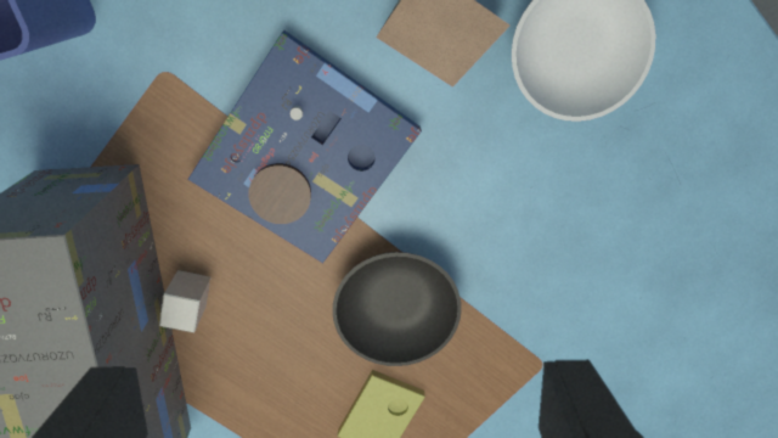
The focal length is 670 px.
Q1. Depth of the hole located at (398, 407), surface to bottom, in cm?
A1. around 0.5 cm

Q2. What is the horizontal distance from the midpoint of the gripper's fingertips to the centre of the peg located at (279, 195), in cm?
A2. around 9.6 cm

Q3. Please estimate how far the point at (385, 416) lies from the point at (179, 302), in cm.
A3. around 20.3 cm

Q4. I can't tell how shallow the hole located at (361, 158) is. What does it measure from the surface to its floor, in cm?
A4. around 1.0 cm

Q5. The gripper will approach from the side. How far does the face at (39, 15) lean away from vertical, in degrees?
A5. around 0°

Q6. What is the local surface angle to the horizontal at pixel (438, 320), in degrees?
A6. around 44°

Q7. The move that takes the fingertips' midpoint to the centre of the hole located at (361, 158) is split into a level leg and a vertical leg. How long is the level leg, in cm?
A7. around 5.0 cm

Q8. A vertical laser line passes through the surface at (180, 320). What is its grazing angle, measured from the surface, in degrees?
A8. around 90°

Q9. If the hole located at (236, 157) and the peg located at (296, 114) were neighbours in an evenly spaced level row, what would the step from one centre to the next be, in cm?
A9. around 5.6 cm

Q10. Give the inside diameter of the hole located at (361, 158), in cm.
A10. around 2.0 cm

